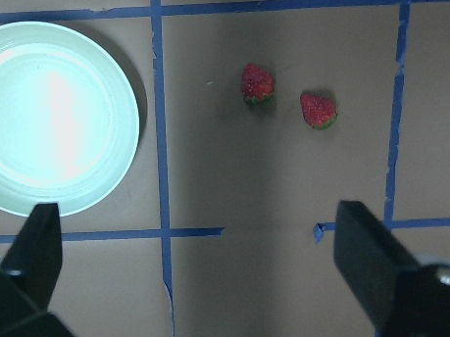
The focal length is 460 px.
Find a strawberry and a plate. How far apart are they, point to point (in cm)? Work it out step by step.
Strawberry: pixel (257, 82), depth: about 43.1 cm
Plate: pixel (36, 112), depth: about 45.9 cm
Offset in the image plane: about 21.7 cm
Depth offset = 45.9 - 43.1 = 2.8 cm
Distance = sqrt(offset in the image plane^2 + depth offset^2) = sqrt(21.7^2 + 2.8^2) = 21.9 cm
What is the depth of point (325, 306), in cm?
51.6
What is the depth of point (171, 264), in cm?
50.5
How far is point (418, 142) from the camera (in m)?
0.470
